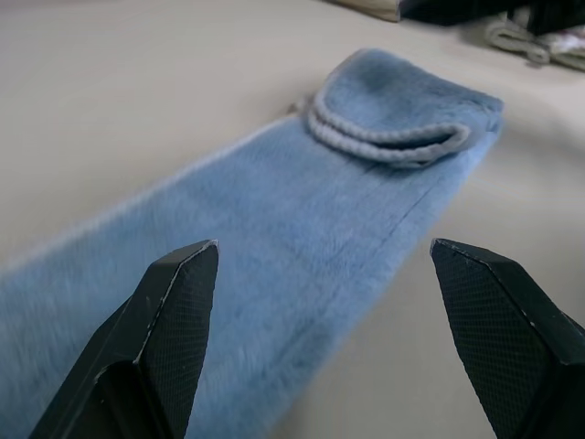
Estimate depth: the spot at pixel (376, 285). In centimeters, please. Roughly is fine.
It's about 15 cm away.
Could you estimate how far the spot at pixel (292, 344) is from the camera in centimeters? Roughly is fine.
Close to 13 cm.
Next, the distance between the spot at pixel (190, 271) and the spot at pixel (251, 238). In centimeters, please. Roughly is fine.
Somewhere around 8 cm.
